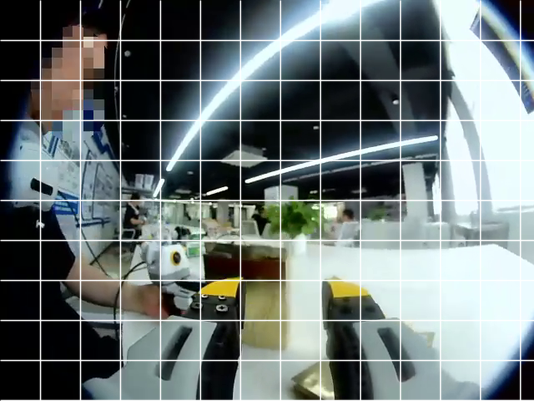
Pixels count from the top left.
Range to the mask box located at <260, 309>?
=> 0.7 ft
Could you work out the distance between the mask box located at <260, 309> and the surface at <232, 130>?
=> 12.2 ft
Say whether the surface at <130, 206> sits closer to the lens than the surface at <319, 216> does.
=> No
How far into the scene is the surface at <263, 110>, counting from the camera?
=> 9.3 ft
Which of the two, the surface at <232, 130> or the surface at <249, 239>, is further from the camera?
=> The surface at <232, 130>
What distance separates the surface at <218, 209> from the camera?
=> 17.6 ft
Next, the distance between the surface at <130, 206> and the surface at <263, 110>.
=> 11.4 ft
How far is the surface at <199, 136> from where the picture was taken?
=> 11.6 ft
